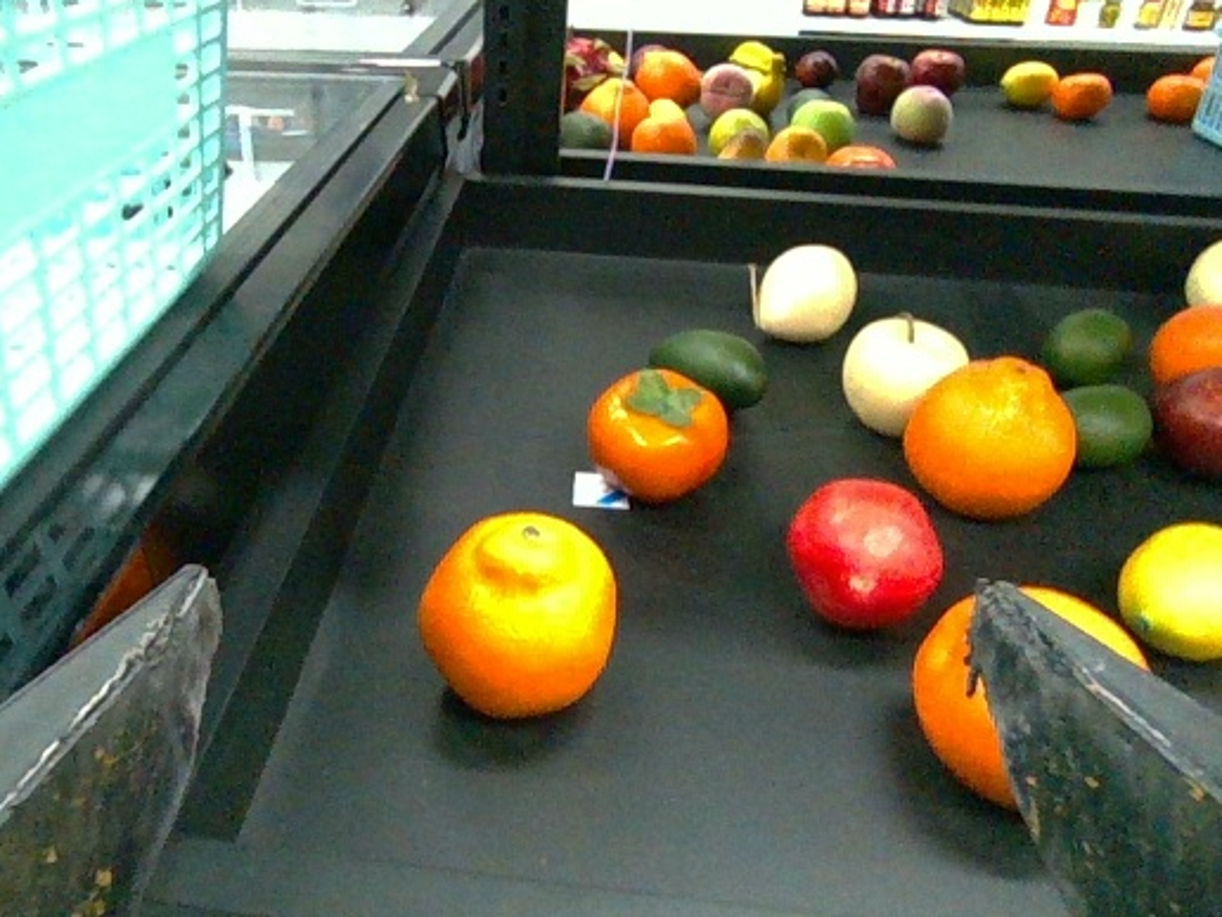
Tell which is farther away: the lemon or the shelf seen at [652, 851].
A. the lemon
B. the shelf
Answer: A
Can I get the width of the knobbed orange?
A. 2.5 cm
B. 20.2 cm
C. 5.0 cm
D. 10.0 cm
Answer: D
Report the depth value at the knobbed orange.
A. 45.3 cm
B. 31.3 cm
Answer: A
